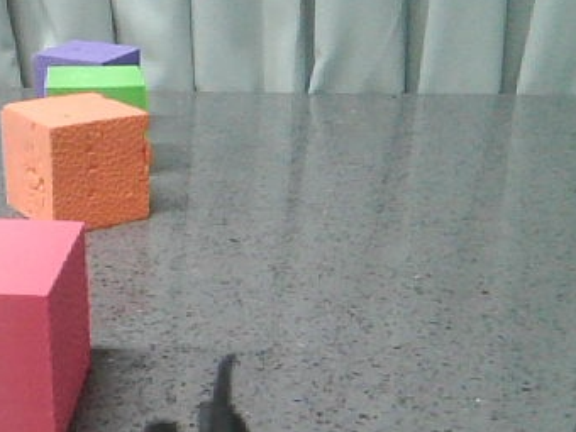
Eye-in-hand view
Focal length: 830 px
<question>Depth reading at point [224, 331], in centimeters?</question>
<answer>34.7 cm</answer>
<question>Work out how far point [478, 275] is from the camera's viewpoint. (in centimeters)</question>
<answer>41.7 cm</answer>
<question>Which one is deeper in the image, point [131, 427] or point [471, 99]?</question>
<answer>point [471, 99]</answer>
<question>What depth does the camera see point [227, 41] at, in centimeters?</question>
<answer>76.1 cm</answer>
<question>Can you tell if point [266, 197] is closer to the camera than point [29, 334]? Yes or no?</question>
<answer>no</answer>
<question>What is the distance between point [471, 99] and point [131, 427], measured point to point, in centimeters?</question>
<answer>57.4 cm</answer>
